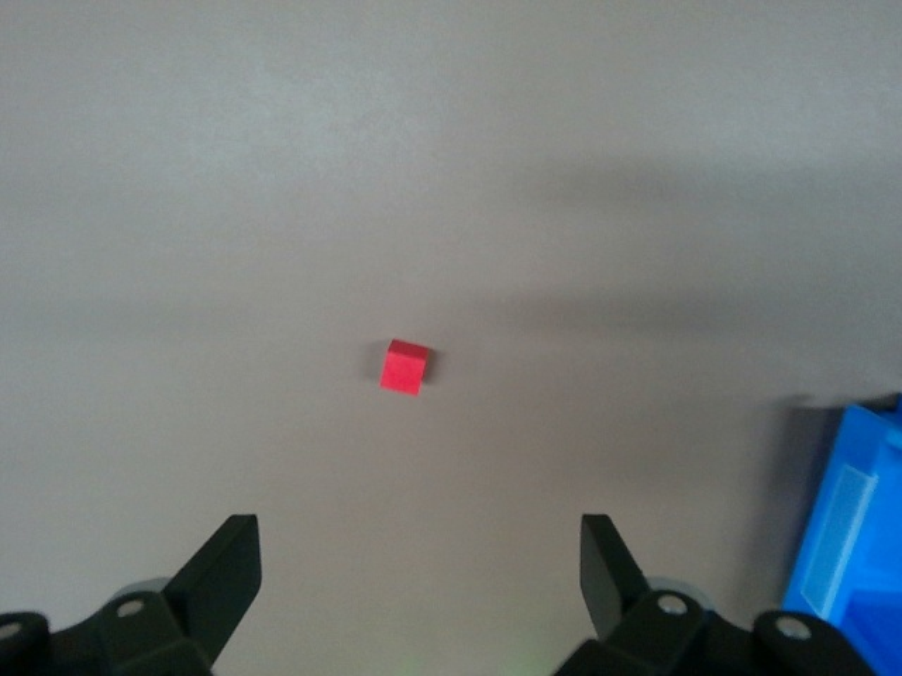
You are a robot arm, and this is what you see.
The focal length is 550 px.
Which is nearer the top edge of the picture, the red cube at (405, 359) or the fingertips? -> the red cube at (405, 359)
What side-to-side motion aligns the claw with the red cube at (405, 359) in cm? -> 3.3 centimeters to the left
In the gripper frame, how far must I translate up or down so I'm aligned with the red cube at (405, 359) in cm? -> 2.2 centimeters up
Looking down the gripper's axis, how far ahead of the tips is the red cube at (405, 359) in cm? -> 30.8 centimeters
